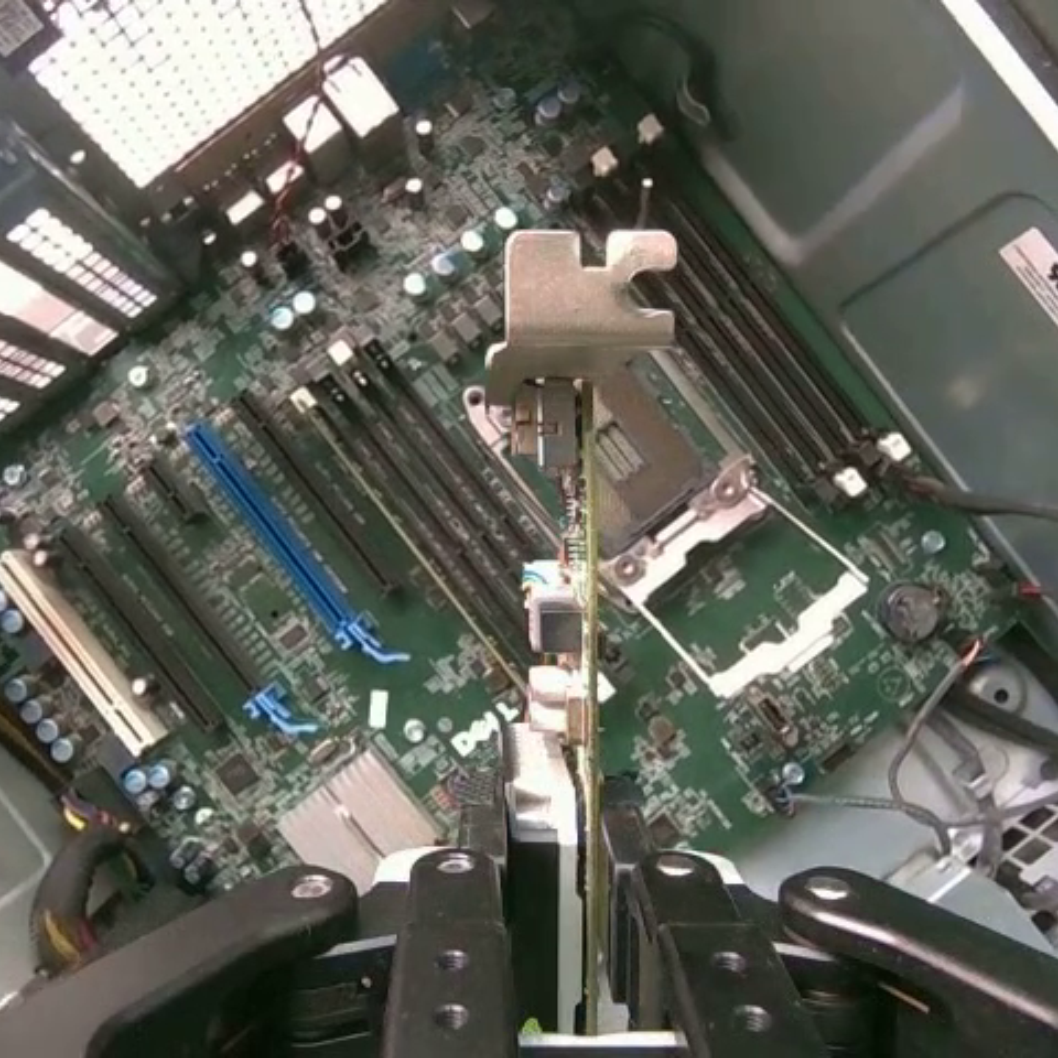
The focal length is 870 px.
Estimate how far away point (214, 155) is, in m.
0.29
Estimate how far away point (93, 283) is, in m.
0.27
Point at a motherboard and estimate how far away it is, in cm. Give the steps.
Pixel: (254, 567)
Edge pixels: (152, 827), (779, 274)
Span in the image = √((779 − 152)² + (827 − 274)²) = 836 px
True span ≈ 30.9 cm
Distance = focal length × true span / span in the image = 870 × 30.9 / 836 = 32.2 cm
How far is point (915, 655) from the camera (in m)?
0.32
